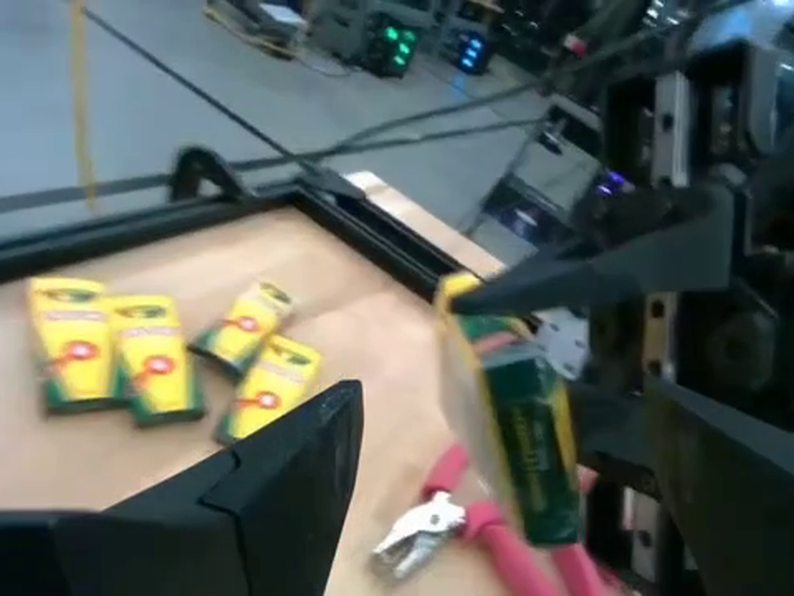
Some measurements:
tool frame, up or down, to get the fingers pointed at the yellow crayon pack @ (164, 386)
down
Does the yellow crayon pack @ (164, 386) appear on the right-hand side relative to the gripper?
No.
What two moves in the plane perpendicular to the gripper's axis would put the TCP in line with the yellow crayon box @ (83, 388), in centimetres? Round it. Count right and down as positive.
[-20, 8]
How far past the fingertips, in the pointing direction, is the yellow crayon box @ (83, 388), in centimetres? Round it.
15
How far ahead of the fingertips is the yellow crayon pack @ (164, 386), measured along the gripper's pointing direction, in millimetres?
170
